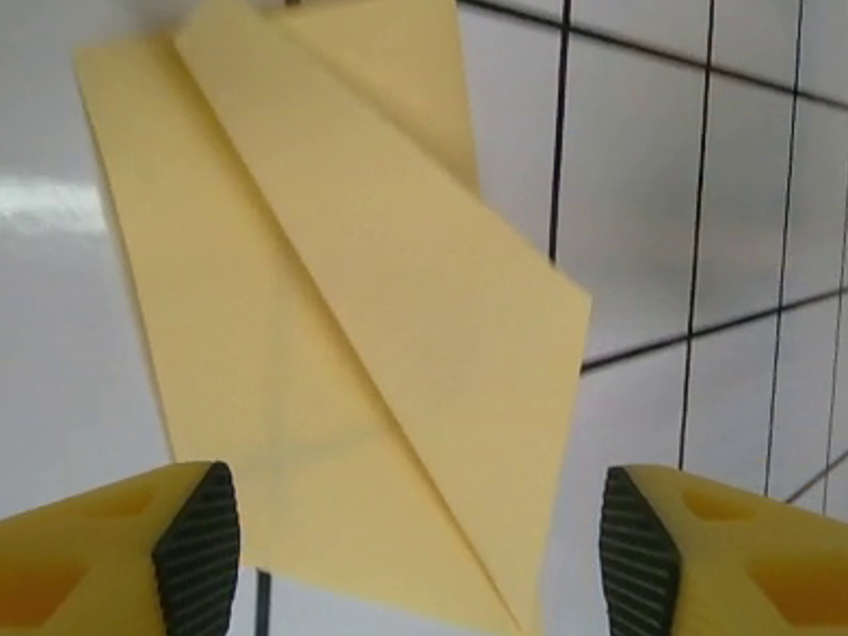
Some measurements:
> Not the length, the width: how wide is the paper seen at (360, 338) in millimetres?
82 mm
> Give the depth of the paper seen at (360, 338) relative to the camera. (in millimetres)
174 mm
